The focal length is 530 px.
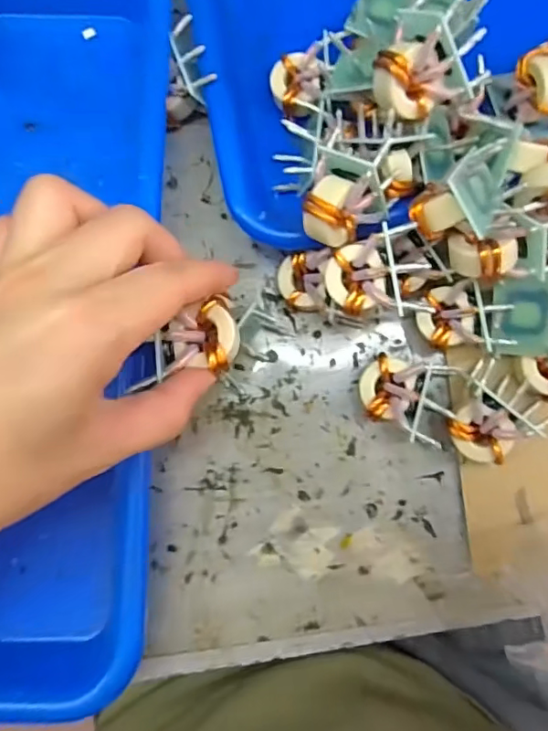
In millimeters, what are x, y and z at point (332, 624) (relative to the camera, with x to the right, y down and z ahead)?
(27, 116, 255)

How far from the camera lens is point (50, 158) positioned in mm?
256

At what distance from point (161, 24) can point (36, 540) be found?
0.24 metres

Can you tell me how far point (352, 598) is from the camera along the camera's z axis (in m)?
0.26

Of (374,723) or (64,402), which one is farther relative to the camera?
(374,723)

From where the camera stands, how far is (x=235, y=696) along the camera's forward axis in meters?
0.34

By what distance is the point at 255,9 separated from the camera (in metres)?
0.27

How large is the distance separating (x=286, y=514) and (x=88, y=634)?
0.10m

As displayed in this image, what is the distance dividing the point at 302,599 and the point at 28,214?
0.20m

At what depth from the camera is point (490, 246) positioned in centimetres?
20.9

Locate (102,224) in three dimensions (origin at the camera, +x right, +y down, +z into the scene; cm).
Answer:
(-5.6, -4.7, 17.2)

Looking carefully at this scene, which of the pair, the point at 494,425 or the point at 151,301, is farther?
the point at 494,425

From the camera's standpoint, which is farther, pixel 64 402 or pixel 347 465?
pixel 347 465

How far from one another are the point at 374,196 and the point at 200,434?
0.441 ft

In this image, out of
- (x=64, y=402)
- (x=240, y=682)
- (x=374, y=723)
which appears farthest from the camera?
(x=240, y=682)

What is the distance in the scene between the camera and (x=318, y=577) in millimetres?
255

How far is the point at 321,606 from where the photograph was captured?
255 millimetres

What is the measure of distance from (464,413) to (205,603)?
14.5 centimetres

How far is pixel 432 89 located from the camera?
20.3cm

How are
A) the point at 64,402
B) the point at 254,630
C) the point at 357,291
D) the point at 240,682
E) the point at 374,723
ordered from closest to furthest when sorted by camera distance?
the point at 64,402 → the point at 357,291 → the point at 254,630 → the point at 374,723 → the point at 240,682

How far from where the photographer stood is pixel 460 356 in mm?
260

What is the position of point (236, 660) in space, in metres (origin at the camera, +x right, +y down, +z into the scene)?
(-0.016, 0.130, 0.255)

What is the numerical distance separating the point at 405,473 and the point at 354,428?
3.2 cm
